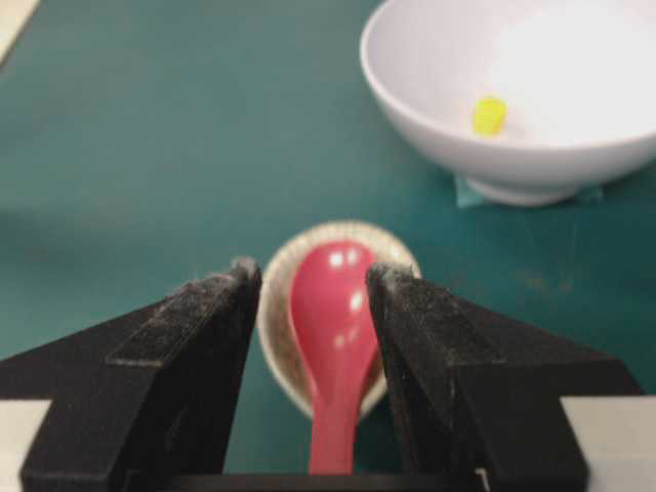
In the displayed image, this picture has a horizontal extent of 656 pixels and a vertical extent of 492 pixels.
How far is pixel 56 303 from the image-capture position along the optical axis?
30.4 centimetres

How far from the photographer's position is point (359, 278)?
25.7 cm

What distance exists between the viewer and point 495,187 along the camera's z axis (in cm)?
29.9

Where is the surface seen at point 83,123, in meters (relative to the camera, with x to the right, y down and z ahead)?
(-0.147, -0.081, 0.407)

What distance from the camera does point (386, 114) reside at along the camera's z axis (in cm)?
28.0

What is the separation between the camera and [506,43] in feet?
1.146

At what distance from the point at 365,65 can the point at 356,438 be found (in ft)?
0.500

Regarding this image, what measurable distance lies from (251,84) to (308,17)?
86 mm

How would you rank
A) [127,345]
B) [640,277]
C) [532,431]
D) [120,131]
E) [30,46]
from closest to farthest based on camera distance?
[532,431] → [127,345] → [640,277] → [120,131] → [30,46]

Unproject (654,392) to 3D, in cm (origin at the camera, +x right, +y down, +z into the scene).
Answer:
(11.9, 4.9, 23.9)

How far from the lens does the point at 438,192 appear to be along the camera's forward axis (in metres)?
0.327

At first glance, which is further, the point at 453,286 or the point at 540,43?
the point at 540,43

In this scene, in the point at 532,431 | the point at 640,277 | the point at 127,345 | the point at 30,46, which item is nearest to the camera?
the point at 532,431

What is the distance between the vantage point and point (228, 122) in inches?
15.35

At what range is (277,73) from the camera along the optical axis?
0.421m

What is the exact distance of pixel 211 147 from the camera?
37.5cm

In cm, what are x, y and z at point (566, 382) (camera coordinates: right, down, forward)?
(3.1, 1.6, 8.5)

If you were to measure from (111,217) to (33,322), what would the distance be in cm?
6.9

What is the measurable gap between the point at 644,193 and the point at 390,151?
12.5 centimetres

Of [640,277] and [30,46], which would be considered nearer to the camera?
[640,277]

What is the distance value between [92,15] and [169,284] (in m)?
0.306

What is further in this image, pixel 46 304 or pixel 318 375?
pixel 46 304

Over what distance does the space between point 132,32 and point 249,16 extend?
0.086 m
